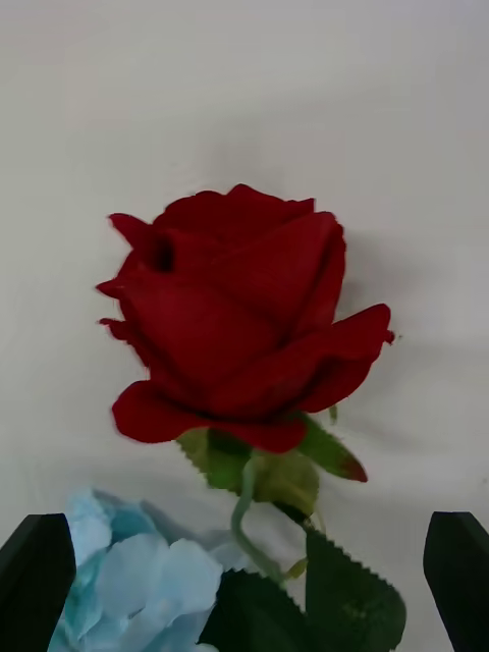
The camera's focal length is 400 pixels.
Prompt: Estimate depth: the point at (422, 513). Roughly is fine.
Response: about 16 centimeters

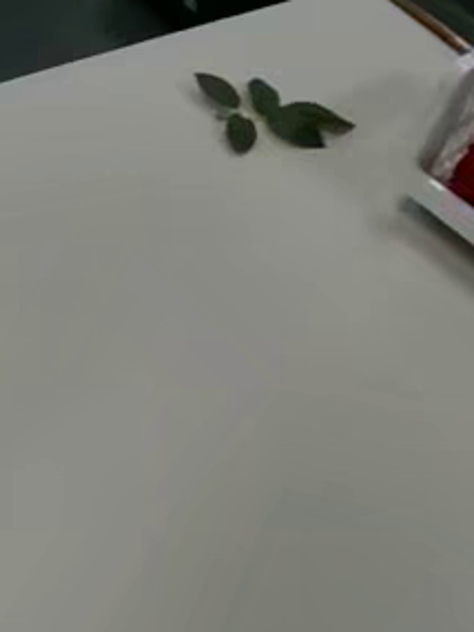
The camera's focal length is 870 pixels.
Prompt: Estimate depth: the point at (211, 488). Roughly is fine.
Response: about 49 centimeters

